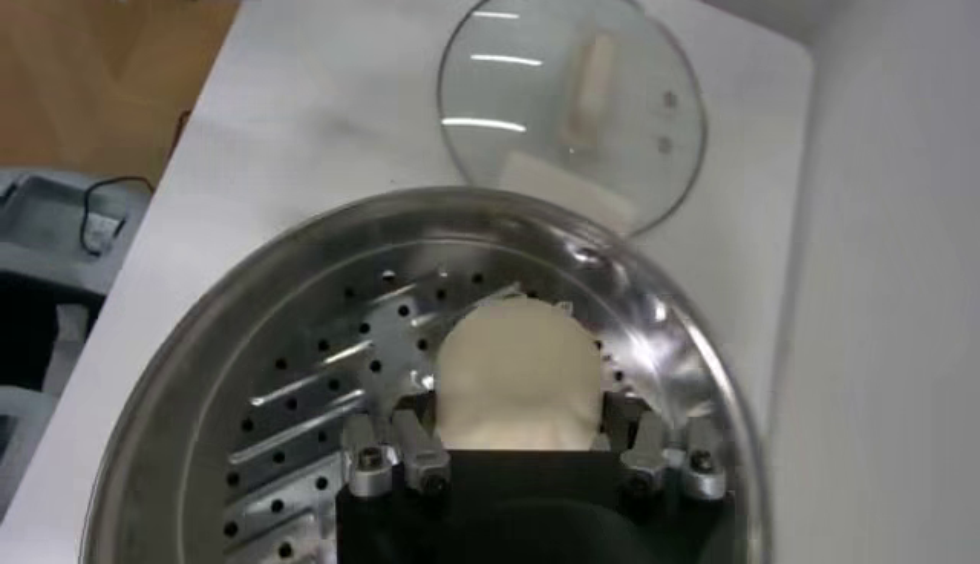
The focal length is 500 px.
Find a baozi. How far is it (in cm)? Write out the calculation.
Position in the image: (513, 376)
Opposite edges: (435, 371), (602, 371)
Size in the image = 602 - 435 = 167 px
True size ≈ 7.6 cm
Distance = focal length × true size / size in the image = 500 × 7.6 / 167 = 22.8 cm
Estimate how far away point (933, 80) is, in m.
0.44
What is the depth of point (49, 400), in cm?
78.7
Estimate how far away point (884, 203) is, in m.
0.45
